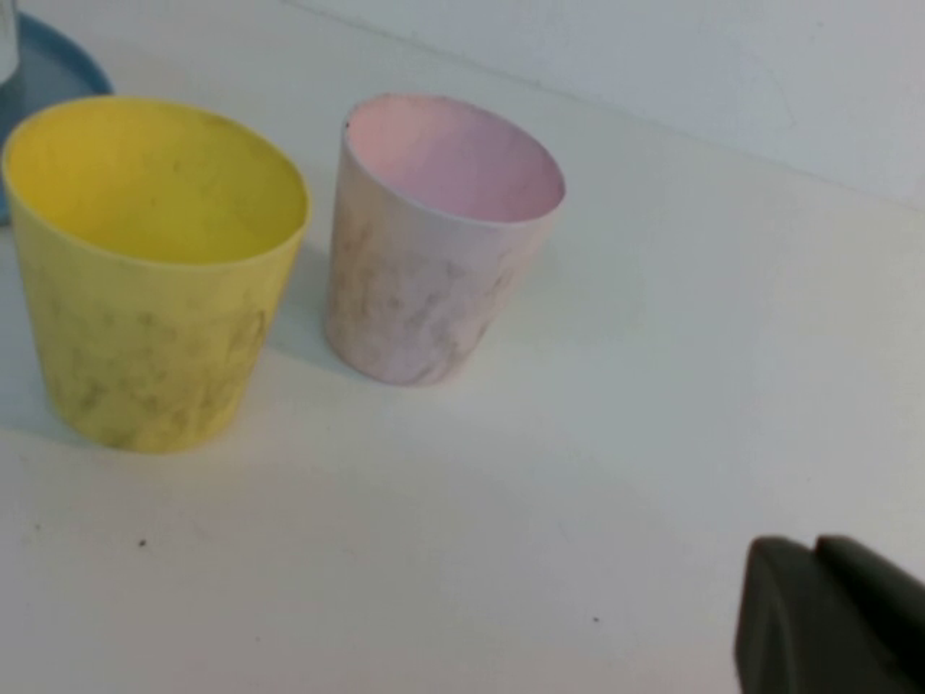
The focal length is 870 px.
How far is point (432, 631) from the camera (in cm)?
30.4
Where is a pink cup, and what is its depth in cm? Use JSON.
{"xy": [435, 239], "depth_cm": 31.1}
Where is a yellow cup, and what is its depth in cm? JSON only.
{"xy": [146, 276], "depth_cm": 24.3}
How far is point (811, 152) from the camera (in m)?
0.692
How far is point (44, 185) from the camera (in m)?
0.273
